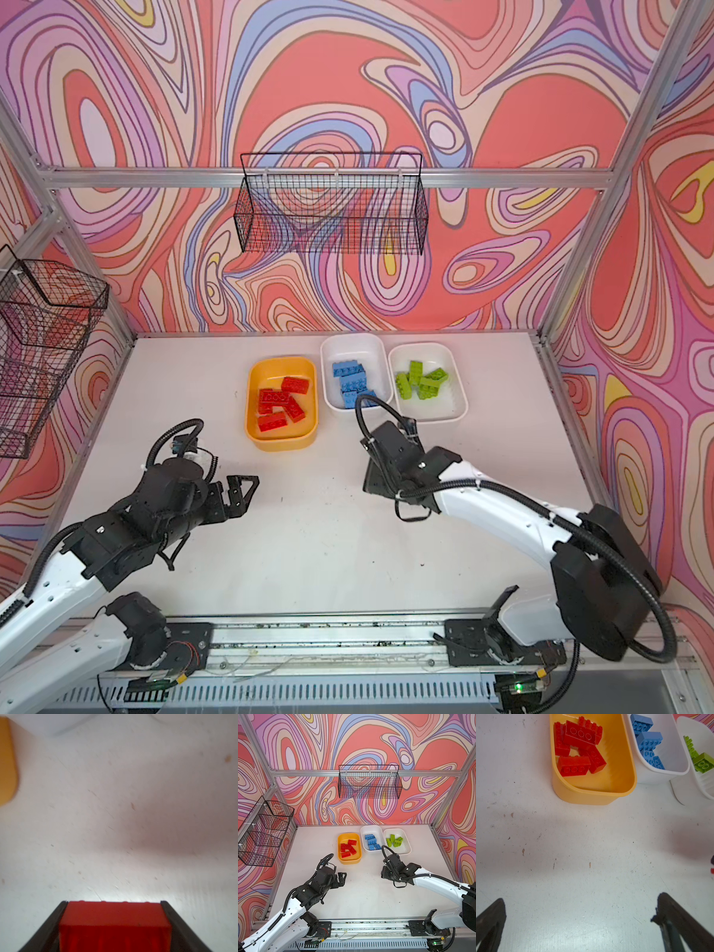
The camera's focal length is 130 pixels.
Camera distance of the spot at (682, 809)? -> 42.9 cm
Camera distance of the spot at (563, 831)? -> 24.7 cm
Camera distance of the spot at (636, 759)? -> 30.7 cm
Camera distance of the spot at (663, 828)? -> 37.2 cm
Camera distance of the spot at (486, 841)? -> 18.3 cm
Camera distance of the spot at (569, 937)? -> 21.0 cm
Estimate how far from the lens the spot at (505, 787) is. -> 21.4 cm
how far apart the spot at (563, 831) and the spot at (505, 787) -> 12.9 cm
